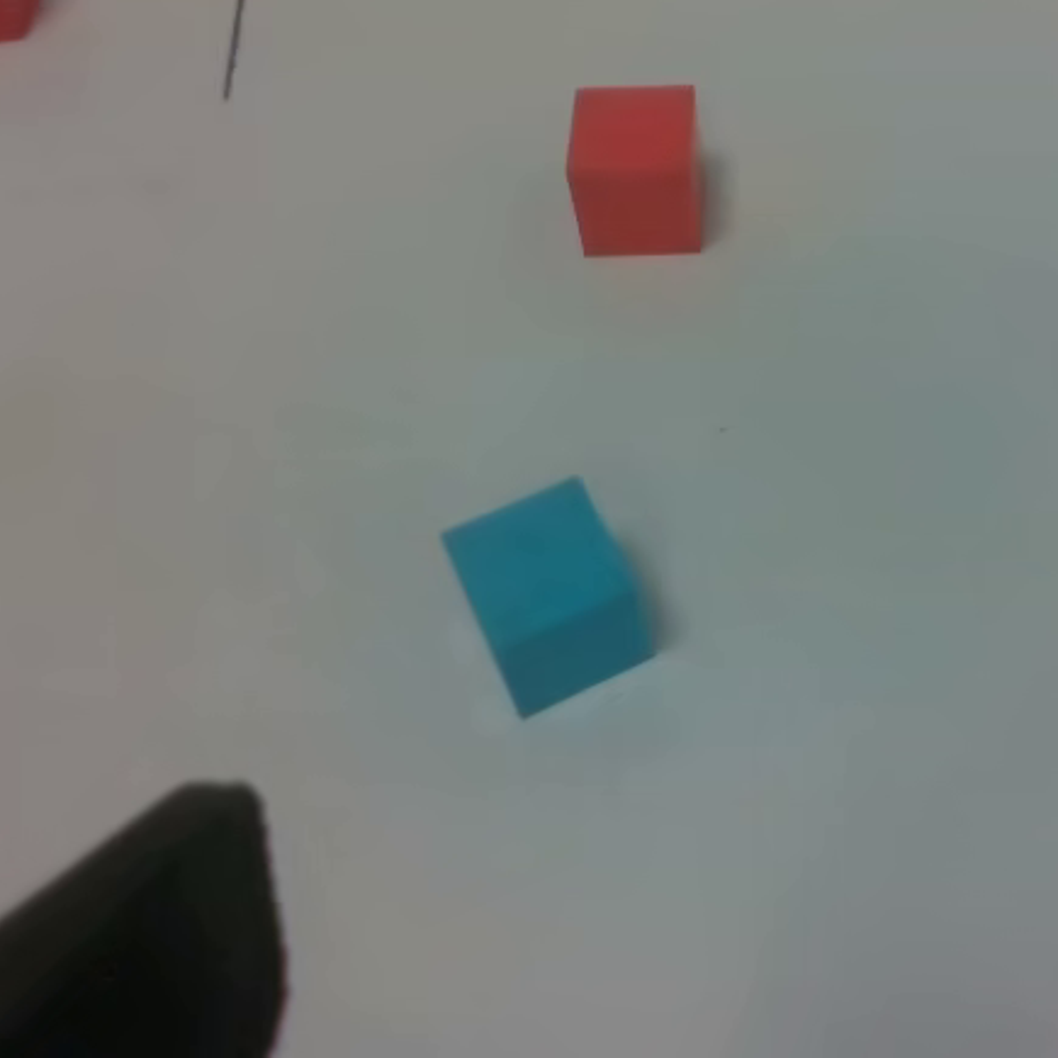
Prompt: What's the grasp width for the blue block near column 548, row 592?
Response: Approximately 4.2 centimeters.

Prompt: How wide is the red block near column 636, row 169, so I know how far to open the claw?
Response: About 4.3 centimeters, judging by the image.

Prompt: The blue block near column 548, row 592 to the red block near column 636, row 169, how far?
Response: My estimate is 16.0 centimeters.

